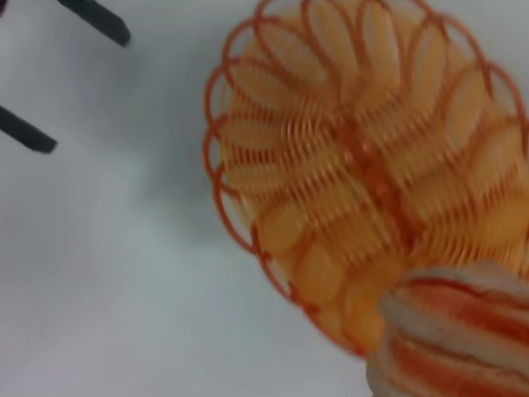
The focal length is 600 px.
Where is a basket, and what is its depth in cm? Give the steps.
Pixel: (374, 152)
Edge pixels: (221, 216), (514, 85)
Apparent size = √((514 - 221)² + (216 - 85)²) = 321 px
Physical size ≈ 16.6 cm
Depth = focal length · physical size / apparent size = 600 · 16.6 / 321 = 31.0 cm
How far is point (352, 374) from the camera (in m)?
0.288
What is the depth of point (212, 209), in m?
0.330
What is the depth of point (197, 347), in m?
0.317
